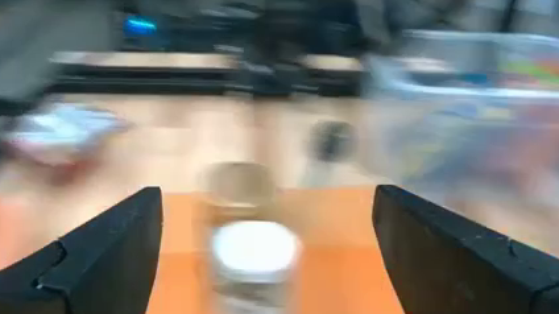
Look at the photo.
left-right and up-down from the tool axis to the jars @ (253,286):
right by 0.1 cm, then down by 13.2 cm
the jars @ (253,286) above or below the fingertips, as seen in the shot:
below
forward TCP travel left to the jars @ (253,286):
12.7 cm
